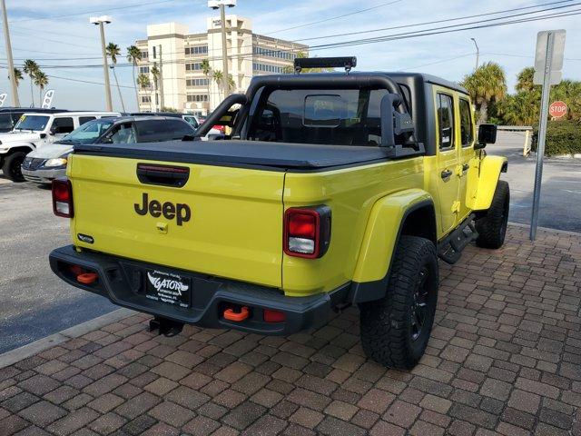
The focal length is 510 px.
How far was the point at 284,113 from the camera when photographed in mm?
4605

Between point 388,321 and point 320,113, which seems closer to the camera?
point 388,321

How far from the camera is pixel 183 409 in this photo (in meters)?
3.05

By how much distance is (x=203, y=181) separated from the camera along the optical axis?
2.73 metres

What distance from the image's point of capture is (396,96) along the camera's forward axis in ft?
11.7

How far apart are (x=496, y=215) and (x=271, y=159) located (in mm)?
4672

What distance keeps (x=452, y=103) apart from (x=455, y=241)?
1325mm

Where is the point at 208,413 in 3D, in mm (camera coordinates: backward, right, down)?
(-3008, -488, 1163)

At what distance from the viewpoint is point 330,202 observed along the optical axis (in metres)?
2.59

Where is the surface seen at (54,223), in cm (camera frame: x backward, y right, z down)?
(-813, -379, 9)

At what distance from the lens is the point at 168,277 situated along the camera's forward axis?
9.89 feet

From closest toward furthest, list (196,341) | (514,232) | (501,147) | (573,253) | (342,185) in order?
(342,185), (196,341), (573,253), (514,232), (501,147)

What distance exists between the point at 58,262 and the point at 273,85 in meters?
2.39

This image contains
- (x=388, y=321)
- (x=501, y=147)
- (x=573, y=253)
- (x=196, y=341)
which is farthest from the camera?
(x=501, y=147)

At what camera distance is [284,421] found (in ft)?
9.63

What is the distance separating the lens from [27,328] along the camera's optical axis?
4.25 metres

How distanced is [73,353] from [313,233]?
2316mm

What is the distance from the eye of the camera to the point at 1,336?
13.4 ft

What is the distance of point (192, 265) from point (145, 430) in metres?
0.96

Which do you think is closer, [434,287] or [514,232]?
[434,287]

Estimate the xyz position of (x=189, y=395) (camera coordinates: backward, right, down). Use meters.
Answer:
(-3.20, -0.64, 1.12)

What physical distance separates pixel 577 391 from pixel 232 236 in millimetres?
2471

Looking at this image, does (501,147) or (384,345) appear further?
(501,147)
